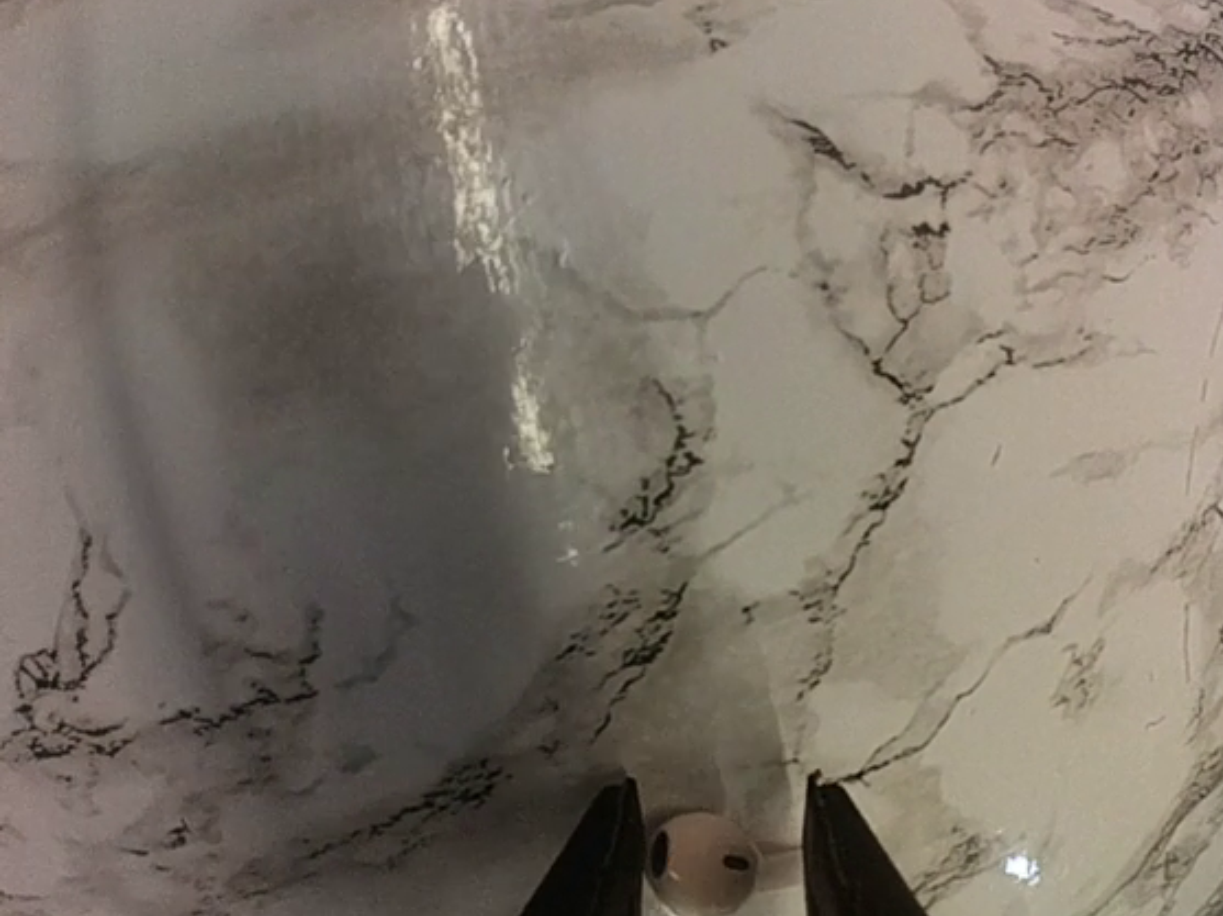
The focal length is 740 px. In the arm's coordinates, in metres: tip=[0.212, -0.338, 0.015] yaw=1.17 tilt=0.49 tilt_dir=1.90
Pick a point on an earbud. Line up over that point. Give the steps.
Earbud: at (705, 862)
Where the gripper would land: (704, 792)
Gap right in the image ≈ -0.003 m
Gap up in the image ≈ -0.008 m
Image right, in the arm's axes = (cos(yaw), sin(yaw)) = (cos(1.17), sin(1.17)) = (0.390, 0.921)
Image up, in the arm's axes = (-sin(yaw), cos(yaw)) = (-0.921, 0.390)
Move = gap right × image right + gap up × image up = -0.003 × (0.390, 0.921) + (-0.008) × (-0.921, 0.390) = (0.006, -0.006) m
New position = tip + move = (0.212, -0.338) + (0.006, -0.006) = (0.218, -0.344) m
Length of the move = √(0.006² + (-0.006)²) = 0.008 m
Lined up to begin with (within 0.02 m)? 0.008 < 0.02, so yes
